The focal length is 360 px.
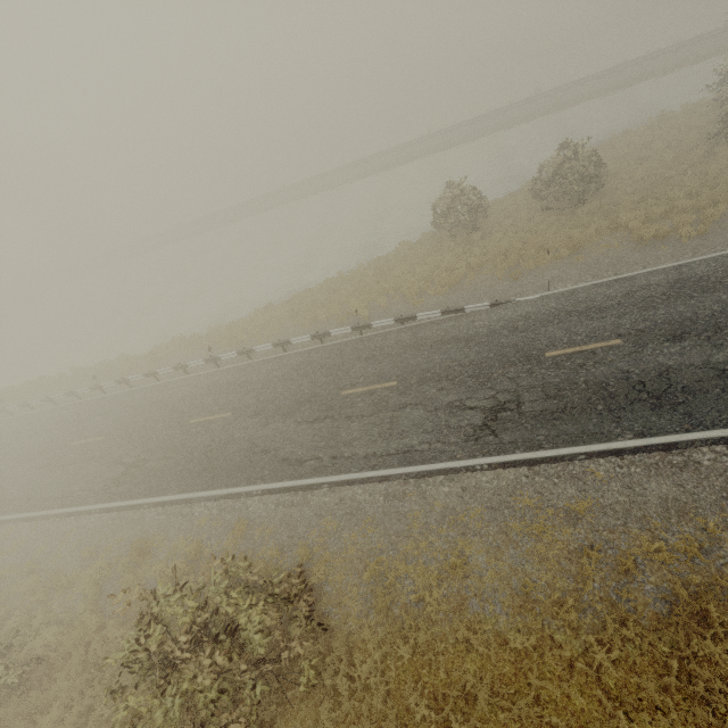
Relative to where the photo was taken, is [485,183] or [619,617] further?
[485,183]

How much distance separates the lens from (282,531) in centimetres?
1105

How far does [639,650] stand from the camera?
6.89m

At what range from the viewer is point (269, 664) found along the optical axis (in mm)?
7785

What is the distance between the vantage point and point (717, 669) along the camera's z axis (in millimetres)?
6383

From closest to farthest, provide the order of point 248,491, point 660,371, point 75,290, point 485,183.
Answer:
point 660,371 < point 248,491 < point 485,183 < point 75,290

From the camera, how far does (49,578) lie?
12250 millimetres

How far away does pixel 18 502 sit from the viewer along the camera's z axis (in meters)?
16.4

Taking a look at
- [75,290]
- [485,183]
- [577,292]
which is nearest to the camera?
[577,292]

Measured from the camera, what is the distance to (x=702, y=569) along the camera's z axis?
287 inches

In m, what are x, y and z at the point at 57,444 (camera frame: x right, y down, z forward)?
(-15.79, 4.13, 18.75)

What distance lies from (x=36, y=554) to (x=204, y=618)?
11.9 m

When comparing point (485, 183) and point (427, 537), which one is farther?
point (485, 183)

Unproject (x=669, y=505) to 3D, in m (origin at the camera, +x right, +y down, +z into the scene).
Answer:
(6.92, 3.21, 8.24)

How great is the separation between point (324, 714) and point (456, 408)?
819 centimetres

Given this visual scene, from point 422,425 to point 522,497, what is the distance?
11.8ft

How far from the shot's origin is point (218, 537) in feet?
38.3

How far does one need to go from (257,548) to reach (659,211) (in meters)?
21.1

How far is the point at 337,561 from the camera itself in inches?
383

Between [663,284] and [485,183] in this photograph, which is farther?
[485,183]
